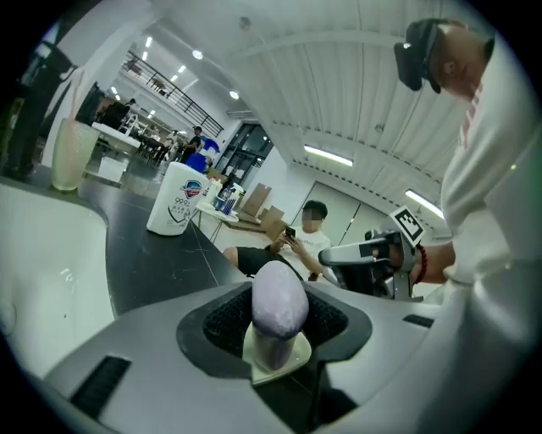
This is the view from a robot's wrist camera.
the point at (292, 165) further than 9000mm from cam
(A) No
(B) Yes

A

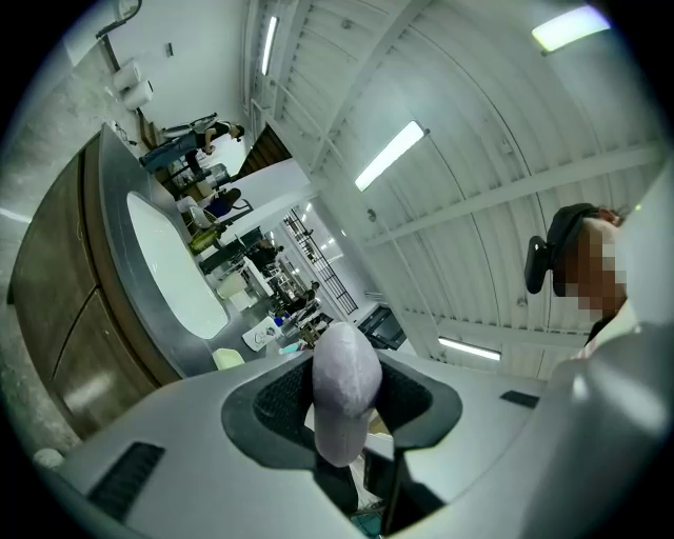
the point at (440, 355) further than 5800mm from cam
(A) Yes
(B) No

B

